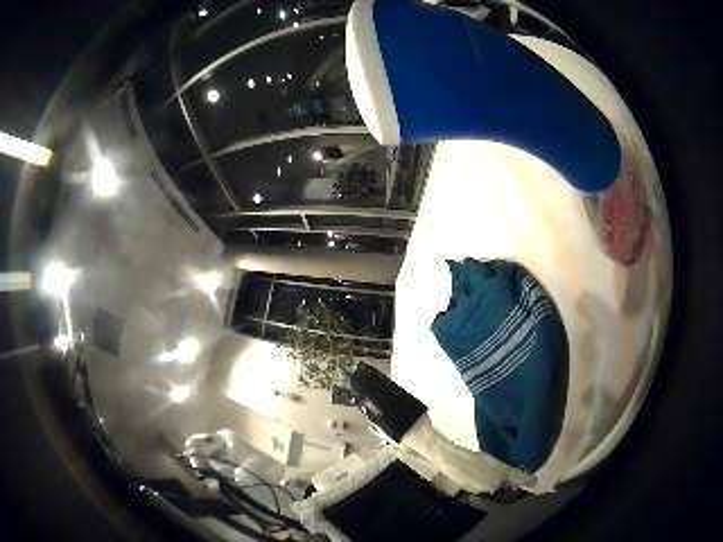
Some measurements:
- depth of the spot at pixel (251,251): 308.2 cm
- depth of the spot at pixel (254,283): 358.8 cm
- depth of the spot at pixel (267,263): 303.5 cm
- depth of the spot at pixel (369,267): 288.4 cm
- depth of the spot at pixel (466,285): 31.6 cm
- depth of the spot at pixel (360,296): 356.7 cm
